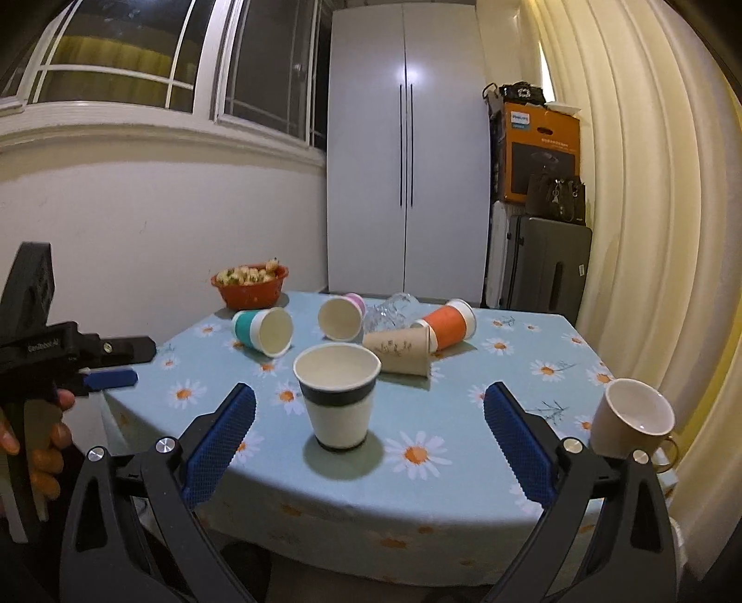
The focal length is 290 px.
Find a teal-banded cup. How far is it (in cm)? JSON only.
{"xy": [264, 329], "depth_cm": 40.0}
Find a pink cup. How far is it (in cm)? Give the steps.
Location: (340, 316)
Endpoints: (318, 314), (364, 319)
Span in pixels = √((364 − 318)² + (319 − 314)²) = 46 px
Actual span ≈ 7.9 cm
Distance = focal length × actual span ÷ span in pixels = 290 × 7.9 ÷ 46 = 49.8 cm
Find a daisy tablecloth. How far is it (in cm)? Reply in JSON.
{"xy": [510, 371], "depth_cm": 38.3}
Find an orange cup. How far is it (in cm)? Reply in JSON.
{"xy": [449, 323], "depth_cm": 42.5}
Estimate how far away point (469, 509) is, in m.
0.185
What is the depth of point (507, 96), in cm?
102.5
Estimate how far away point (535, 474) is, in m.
0.063
